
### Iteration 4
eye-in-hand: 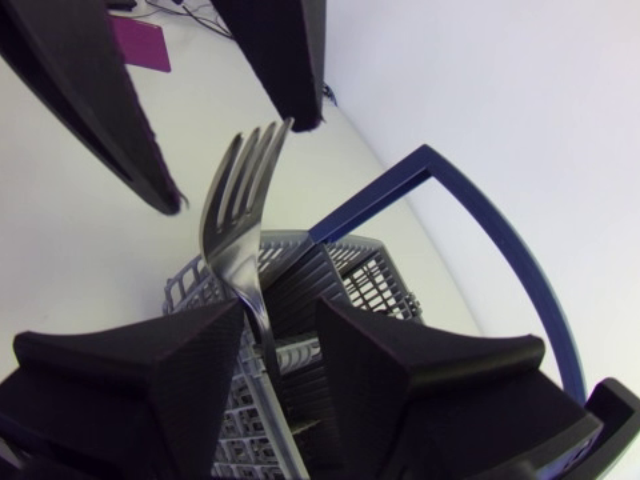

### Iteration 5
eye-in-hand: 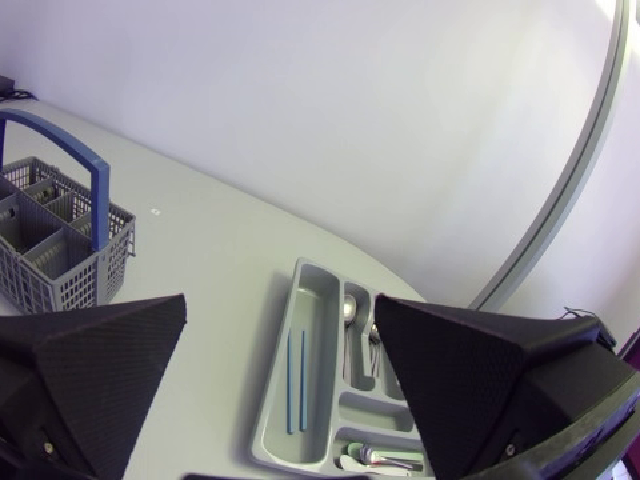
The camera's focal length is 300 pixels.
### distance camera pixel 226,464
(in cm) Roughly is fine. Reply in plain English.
24 cm from the camera.

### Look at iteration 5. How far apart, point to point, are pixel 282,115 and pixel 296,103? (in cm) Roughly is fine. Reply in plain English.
That's roughly 5 cm.

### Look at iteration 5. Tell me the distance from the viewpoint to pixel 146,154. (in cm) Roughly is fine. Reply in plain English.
Maybe 69 cm.

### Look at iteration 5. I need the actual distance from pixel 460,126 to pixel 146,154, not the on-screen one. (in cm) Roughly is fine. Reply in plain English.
Around 84 cm, point to point.

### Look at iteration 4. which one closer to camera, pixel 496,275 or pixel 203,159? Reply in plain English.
Pixel 203,159 is in front.

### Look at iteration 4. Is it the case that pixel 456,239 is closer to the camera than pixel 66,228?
no

